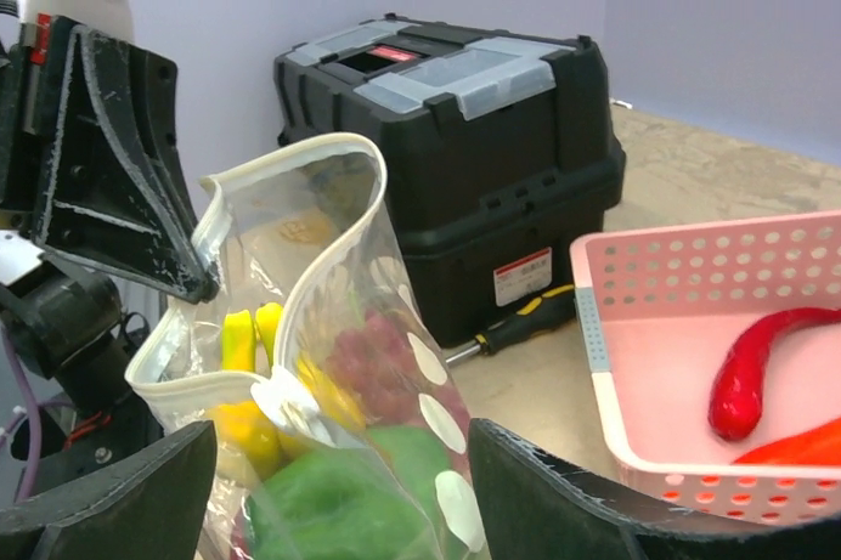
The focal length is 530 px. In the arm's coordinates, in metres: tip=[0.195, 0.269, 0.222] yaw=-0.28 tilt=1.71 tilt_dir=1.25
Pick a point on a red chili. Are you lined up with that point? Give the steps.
Red chili: at (735, 401)
Going straight down, the gripper lands at: (371, 515)
Offset right in the picture ≈ 0.206 m
Offset up in the picture ≈ 0.124 m
Picture right, in the arm's axes = (cos(yaw), sin(yaw)) = (cos(-0.28), sin(-0.28)) = (0.961, -0.276)
Picture up, in the arm's axes = (-sin(yaw), cos(yaw)) = (0.276, 0.961)
Move = offset right × picture right + offset up × picture up = 0.206 × (0.961, -0.276) + 0.124 × (0.276, 0.961) = (0.232, 0.062) m
Target = tip + move = (0.195, 0.269) + (0.232, 0.062) = (0.427, 0.331) m
Distance to move = √(0.232² + 0.062²) = 0.240 m
Lined up (within 0.02 m)? 0.240 ≥ 0.02, so no
